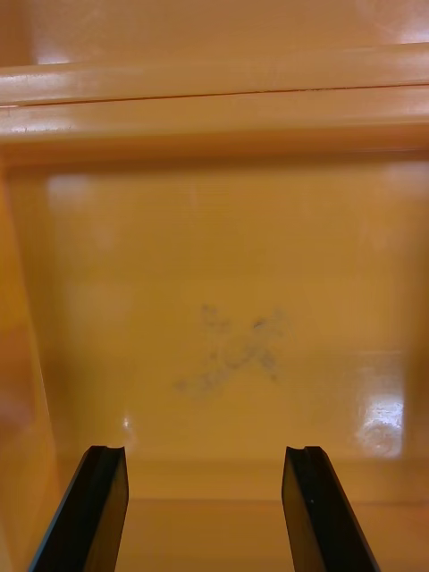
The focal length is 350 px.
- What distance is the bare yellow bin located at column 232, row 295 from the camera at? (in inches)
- 9.4 inches
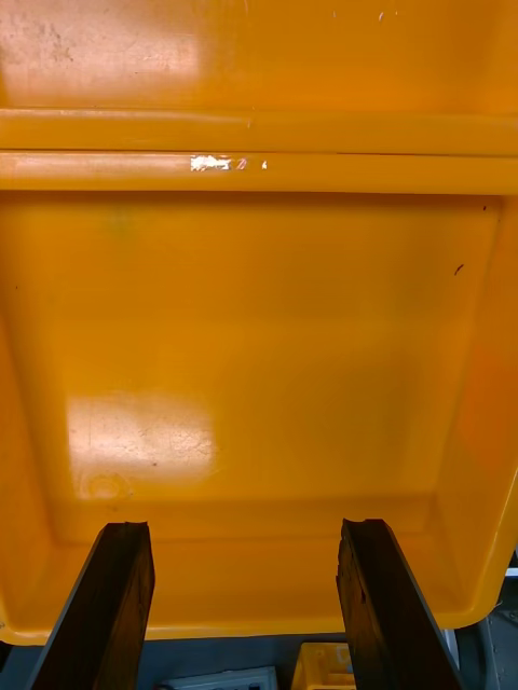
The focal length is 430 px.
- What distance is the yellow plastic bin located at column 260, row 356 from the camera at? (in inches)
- 10.9 inches
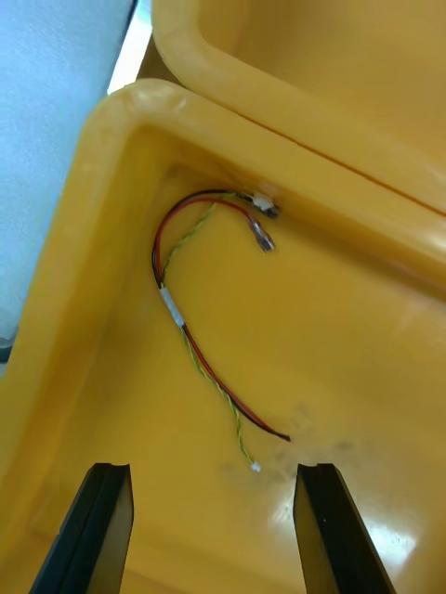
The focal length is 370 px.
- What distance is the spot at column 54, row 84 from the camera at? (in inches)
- 7.2 inches
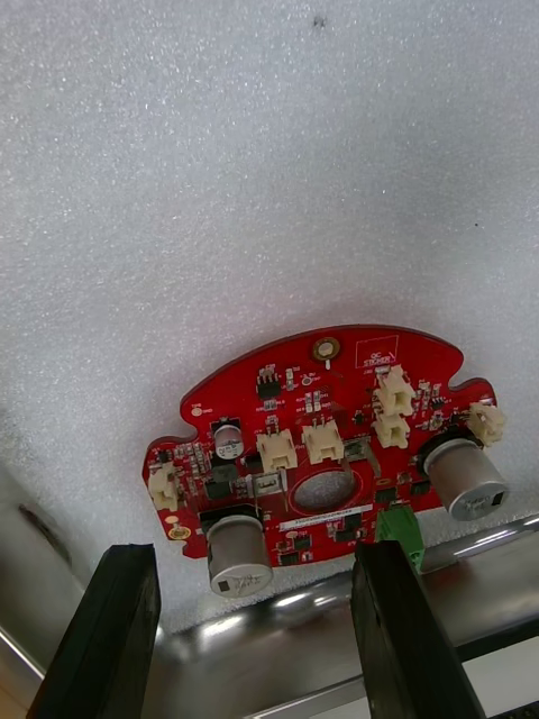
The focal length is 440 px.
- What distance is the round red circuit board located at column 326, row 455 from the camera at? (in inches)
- 4.1 inches
